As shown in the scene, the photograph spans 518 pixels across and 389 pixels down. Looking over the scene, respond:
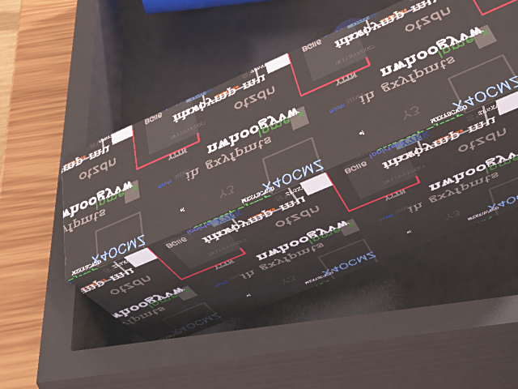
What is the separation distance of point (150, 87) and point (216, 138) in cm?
20.7

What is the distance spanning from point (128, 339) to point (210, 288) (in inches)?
2.70

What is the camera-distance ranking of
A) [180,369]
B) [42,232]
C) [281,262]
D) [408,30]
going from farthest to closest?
[42,232] → [281,262] → [408,30] → [180,369]

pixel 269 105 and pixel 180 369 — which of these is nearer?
pixel 180 369

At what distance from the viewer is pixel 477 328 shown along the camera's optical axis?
0.273 meters

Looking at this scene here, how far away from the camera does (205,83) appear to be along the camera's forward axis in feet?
1.628

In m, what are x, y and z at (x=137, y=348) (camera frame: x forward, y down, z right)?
(0.275, 0.055, -0.043)

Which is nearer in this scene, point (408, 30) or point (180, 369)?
point (180, 369)

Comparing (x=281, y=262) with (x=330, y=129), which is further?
(x=281, y=262)

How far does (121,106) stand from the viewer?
19.09 inches

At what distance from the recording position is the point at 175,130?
0.313 m

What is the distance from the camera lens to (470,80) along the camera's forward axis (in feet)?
0.876

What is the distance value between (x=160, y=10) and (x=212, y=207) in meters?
0.239

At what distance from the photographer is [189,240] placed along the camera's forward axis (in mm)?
289

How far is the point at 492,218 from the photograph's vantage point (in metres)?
0.401

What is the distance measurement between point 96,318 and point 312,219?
106 mm

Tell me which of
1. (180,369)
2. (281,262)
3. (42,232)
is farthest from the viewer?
(42,232)

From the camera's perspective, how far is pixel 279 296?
0.332m

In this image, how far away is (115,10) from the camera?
0.515 meters

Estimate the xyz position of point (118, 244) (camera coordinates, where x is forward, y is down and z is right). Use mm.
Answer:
(293, 19, -53)

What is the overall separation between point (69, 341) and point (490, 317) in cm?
15.1

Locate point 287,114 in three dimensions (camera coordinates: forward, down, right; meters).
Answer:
(0.293, -0.030, 0.011)

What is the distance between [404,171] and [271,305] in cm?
12.0
